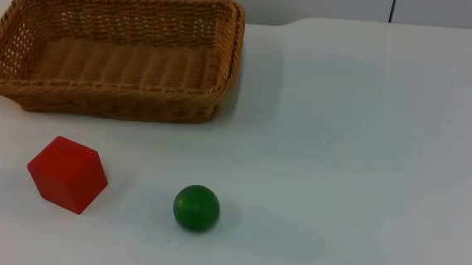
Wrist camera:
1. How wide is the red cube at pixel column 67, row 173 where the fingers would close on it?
6.7 cm
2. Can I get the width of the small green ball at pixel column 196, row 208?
4.3 cm
